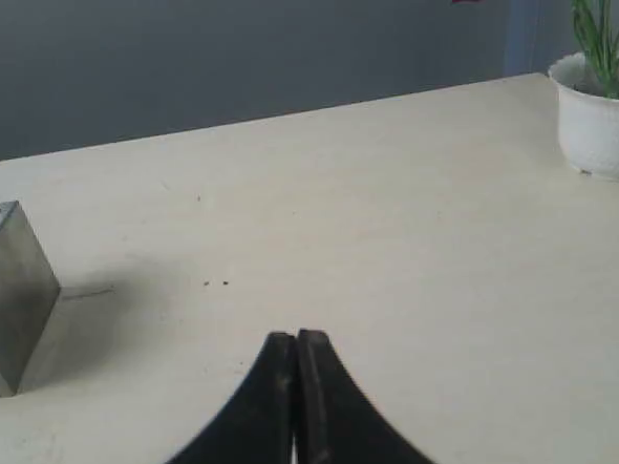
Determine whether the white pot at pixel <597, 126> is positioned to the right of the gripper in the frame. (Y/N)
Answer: Y
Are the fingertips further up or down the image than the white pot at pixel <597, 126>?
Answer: The fingertips are further down in the image.
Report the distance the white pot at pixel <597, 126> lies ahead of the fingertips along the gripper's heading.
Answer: Looks like 0.327 m.
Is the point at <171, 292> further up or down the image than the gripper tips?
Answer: The point at <171, 292> is further up in the image.
